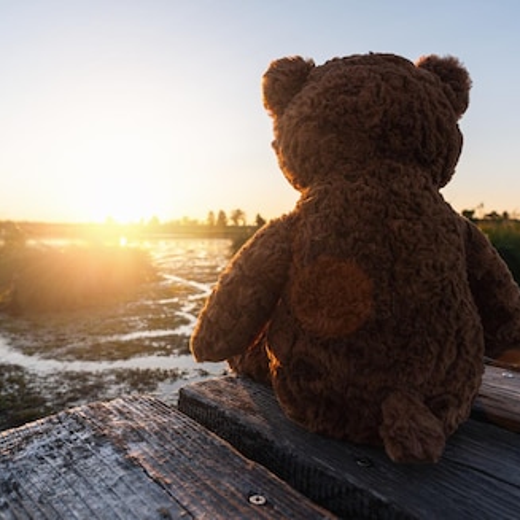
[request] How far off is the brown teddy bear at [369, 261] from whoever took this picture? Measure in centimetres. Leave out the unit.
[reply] 43.6
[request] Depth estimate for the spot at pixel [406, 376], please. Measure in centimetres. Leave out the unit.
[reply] 43.6
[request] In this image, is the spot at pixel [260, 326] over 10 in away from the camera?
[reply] yes
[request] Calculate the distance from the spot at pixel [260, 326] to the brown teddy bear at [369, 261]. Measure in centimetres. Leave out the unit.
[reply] 11.4
